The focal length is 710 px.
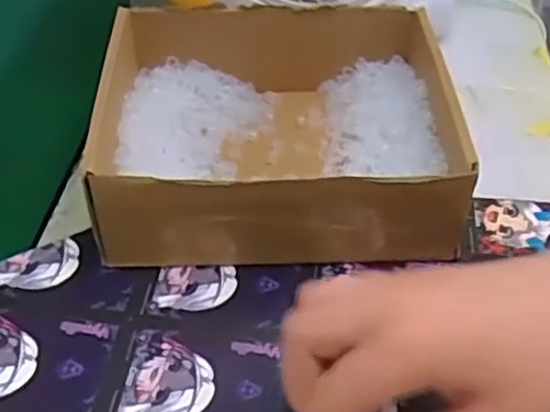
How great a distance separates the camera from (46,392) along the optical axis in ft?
1.169

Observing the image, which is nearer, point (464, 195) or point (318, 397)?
point (318, 397)

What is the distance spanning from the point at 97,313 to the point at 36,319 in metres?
0.031

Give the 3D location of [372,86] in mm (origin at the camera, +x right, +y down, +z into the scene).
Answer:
(67, -82, 482)

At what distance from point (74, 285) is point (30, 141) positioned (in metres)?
0.295

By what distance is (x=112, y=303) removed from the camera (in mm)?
392

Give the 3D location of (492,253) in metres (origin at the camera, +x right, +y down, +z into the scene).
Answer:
(0.131, 0.028, 0.421)

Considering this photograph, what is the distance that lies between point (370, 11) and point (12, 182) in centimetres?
36.9

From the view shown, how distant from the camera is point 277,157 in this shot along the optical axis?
1.537 feet

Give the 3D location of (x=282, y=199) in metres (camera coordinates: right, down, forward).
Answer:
(0.004, -0.003, 0.369)

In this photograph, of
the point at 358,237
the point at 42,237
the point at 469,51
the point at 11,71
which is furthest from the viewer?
the point at 11,71

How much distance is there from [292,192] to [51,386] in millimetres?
155

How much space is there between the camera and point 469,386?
25.7 cm

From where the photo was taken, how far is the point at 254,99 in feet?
1.646

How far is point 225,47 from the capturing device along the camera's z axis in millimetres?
494

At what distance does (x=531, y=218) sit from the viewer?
434 millimetres

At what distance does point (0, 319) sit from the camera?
1.250 feet

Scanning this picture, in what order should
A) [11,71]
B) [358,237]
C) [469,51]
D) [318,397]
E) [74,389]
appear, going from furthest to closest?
[11,71]
[469,51]
[358,237]
[74,389]
[318,397]

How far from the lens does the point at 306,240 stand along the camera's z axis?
0.397 metres

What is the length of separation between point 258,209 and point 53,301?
0.124 metres

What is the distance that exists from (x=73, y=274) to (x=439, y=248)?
21.0cm

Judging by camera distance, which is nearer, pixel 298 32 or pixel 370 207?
pixel 370 207
